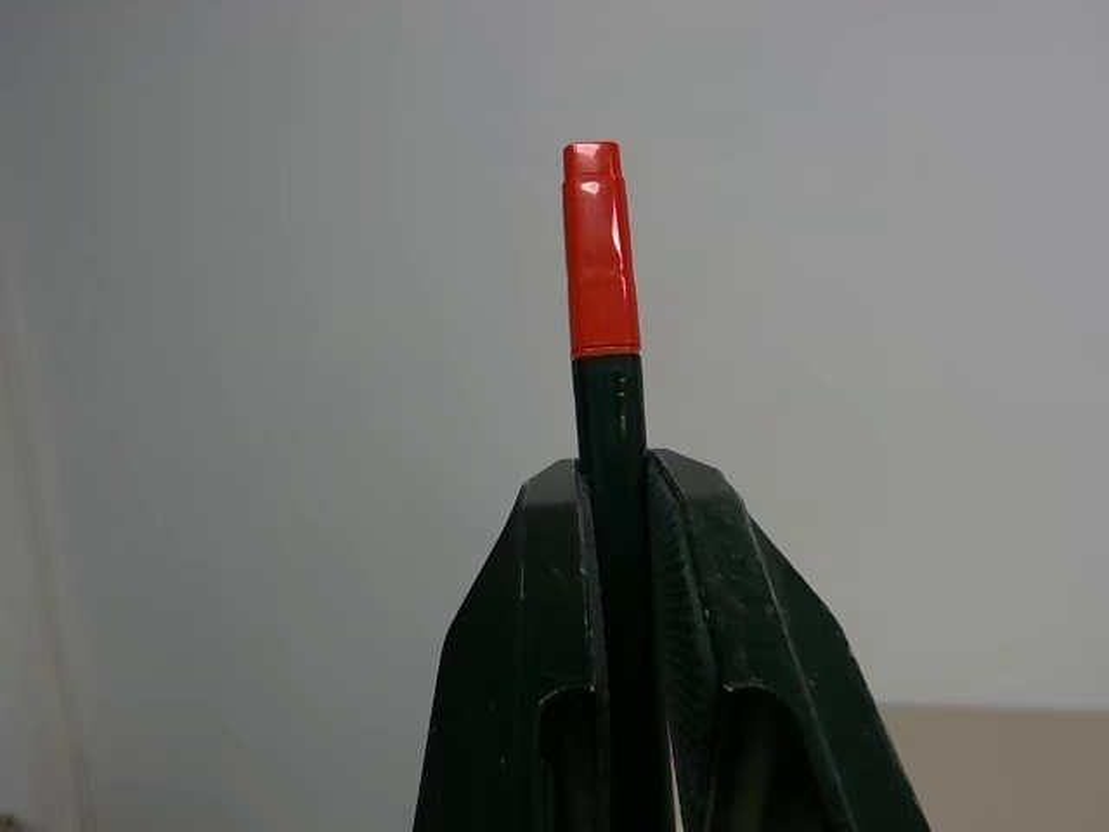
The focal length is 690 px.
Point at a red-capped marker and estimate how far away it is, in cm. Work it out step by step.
Location: (602, 260)
Edge pixels: (566, 251), (632, 247)
Span in the image = sqrt((632 - 566)^2 + (251 - 247)^2) = 66 px
Actual span ≈ 1.0 cm
Distance from the camera = focal length * actual span / span in the image = 690 * 1.0 / 66 = 10.5 cm
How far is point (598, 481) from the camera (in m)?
0.093
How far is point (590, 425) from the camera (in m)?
0.097
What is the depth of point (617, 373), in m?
0.099
